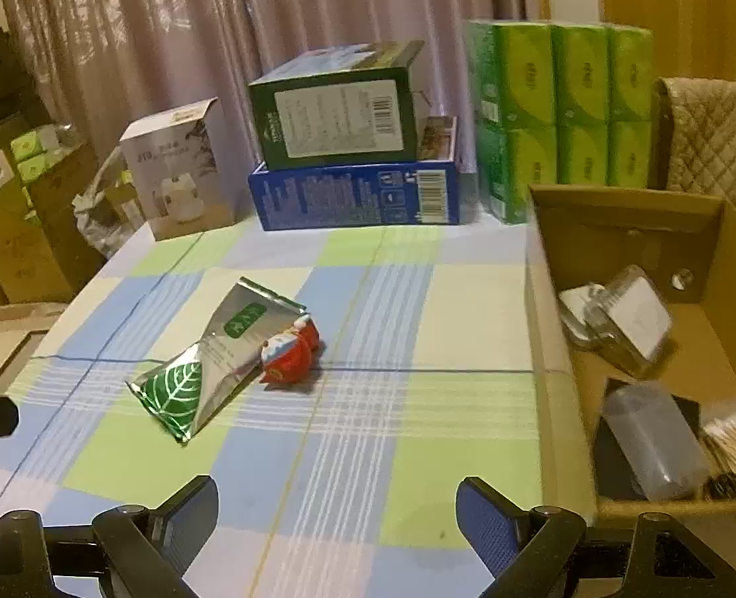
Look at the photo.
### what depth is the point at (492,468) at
~13.8 in

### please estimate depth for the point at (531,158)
~23.6 in

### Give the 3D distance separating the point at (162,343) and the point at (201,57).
~54.6 in

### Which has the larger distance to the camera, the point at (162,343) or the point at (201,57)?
The point at (201,57)

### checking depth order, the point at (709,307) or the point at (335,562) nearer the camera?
The point at (335,562)

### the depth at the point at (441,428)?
~15.2 in

